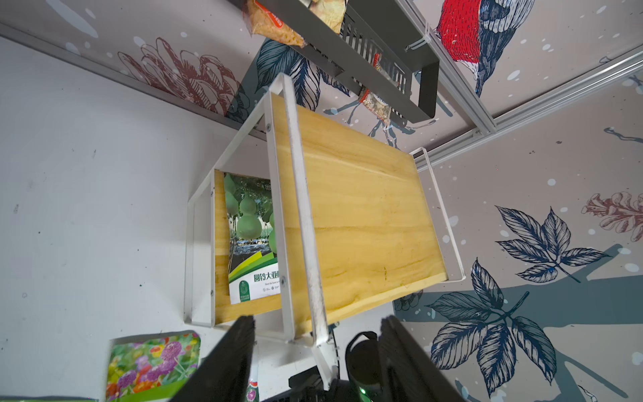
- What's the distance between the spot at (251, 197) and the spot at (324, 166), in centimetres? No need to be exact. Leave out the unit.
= 17
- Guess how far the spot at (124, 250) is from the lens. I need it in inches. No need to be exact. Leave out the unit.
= 15
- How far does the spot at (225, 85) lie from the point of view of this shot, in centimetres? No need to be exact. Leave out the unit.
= 54
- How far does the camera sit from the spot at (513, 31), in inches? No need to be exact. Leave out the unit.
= 18
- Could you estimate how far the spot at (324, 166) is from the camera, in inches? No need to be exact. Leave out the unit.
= 9
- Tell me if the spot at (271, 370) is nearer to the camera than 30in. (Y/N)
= Y.
